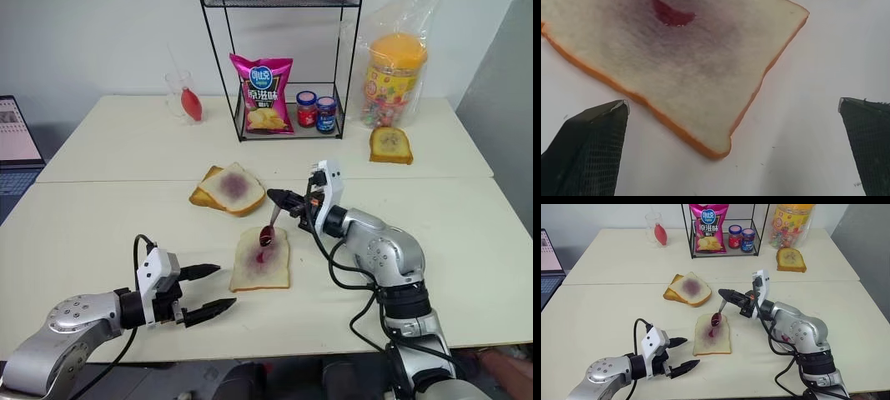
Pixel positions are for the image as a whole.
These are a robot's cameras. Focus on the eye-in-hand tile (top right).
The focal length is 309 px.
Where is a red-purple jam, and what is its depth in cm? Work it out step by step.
Position in the image: (670, 16)
Edge pixels: (652, 6), (689, 23)
Span in pixels = √((689 − 652)² + (23 − 6)²) = 41 px
Physical span ≈ 2.2 cm
Depth = focal length × physical span / span in pixels = 309 × 2.2 / 41 = 16.6 cm
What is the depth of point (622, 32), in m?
0.151
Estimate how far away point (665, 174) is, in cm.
12.5
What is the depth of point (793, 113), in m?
0.152
